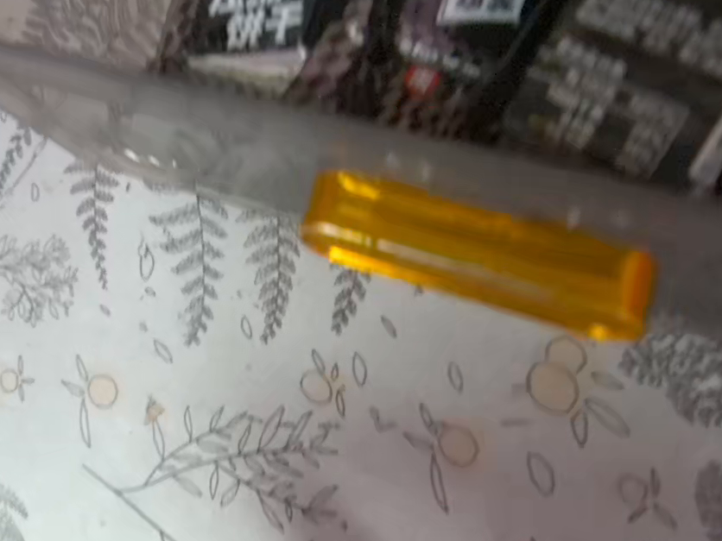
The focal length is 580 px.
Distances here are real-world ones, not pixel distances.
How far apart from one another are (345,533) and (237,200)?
0.264 feet

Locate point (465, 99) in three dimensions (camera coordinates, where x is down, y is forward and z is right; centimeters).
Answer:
(-3.0, 11.8, 1.8)

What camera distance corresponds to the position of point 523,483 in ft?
0.460

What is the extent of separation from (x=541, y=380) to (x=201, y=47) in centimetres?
10.3

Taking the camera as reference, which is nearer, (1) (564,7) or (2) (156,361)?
(1) (564,7)

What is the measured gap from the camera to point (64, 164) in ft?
0.499

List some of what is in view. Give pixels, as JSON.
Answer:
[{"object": "open bottom drawer", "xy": [214, 133]}]

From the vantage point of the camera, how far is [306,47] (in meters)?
0.119

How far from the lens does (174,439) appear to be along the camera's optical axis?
13.9 cm

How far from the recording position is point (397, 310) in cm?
14.7

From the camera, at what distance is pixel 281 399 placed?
0.142m

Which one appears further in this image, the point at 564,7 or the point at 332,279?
the point at 332,279

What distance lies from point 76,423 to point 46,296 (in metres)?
0.034

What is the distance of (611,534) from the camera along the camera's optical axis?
5.47 inches

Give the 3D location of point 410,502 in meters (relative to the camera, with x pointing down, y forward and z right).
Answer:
(0.050, 0.139, 0.010)

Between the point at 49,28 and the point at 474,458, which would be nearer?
the point at 474,458

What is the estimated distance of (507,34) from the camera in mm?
118

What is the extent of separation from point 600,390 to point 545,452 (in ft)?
0.058
